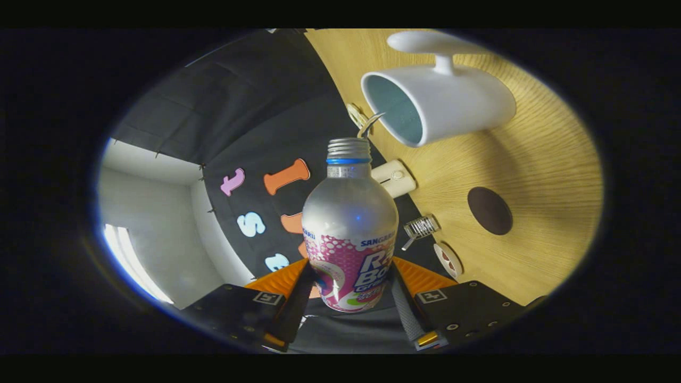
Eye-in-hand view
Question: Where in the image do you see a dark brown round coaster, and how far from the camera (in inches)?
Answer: [489, 210], 7 inches

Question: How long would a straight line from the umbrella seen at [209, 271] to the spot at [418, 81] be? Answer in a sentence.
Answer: I can't find the umbrella in this picture.

